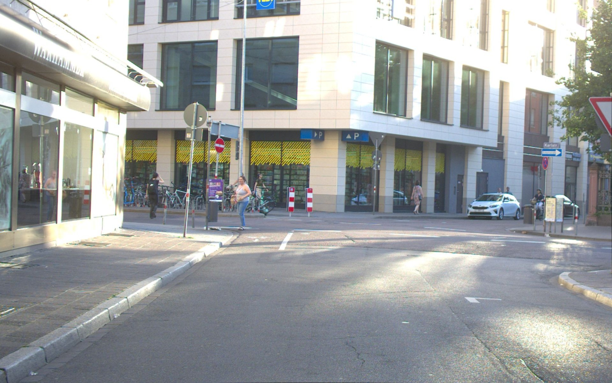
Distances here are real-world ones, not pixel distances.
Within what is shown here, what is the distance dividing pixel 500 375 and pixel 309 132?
1651 inches

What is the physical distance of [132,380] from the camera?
8.23 metres

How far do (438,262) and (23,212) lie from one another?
8.01 m

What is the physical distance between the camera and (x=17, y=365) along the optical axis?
826cm

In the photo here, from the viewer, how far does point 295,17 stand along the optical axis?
50885 millimetres

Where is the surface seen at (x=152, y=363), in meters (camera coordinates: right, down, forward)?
(-1.25, 1.44, 9.00)

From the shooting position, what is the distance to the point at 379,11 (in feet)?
164

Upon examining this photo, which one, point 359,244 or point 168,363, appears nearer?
point 168,363

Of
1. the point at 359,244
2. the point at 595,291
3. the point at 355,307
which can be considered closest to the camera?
the point at 355,307

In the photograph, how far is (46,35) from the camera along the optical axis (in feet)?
54.4

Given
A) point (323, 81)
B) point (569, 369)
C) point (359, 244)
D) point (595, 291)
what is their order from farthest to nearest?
point (323, 81), point (359, 244), point (595, 291), point (569, 369)

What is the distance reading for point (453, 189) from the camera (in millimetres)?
61697

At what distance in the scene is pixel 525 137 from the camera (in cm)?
6908

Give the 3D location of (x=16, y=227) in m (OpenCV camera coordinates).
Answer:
(-4.59, 0.62, 17.40)

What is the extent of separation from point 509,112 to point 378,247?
40435mm

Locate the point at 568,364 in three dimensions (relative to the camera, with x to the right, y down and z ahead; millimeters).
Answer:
(2240, 1490, 9260)

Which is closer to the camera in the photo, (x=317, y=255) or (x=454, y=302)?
(x=454, y=302)

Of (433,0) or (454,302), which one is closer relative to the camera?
(454,302)

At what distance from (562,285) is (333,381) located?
32.6 feet

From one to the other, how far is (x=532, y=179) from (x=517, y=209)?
1293 centimetres

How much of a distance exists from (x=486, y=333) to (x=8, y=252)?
864 cm

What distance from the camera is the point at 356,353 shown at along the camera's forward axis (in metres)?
9.46

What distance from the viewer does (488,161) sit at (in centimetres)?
6422
